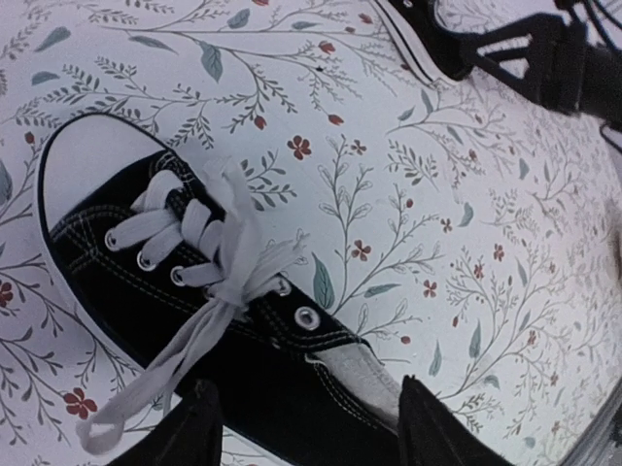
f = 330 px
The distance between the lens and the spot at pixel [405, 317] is 214 millimeters.
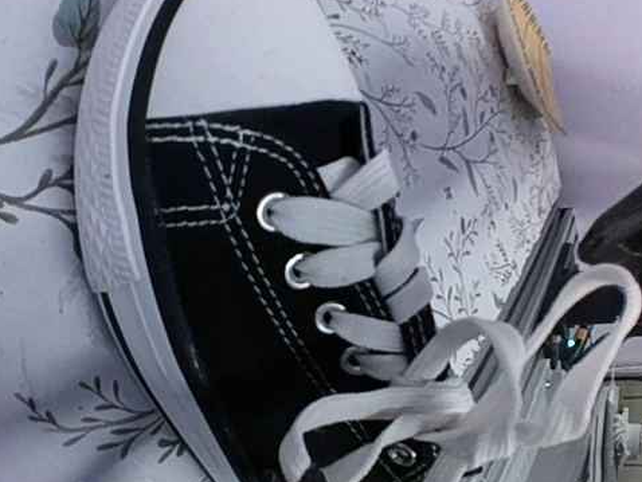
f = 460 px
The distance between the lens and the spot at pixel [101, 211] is 89 millimeters.
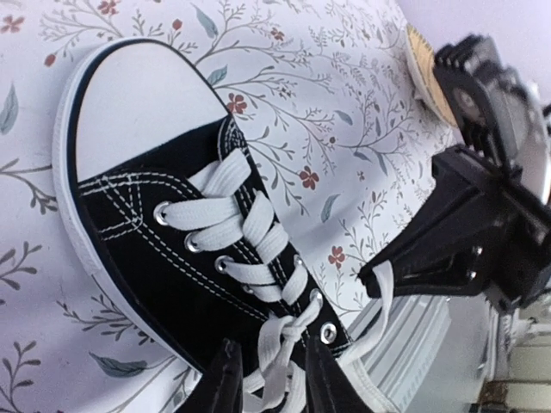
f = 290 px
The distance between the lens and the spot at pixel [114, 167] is 92 millimeters.
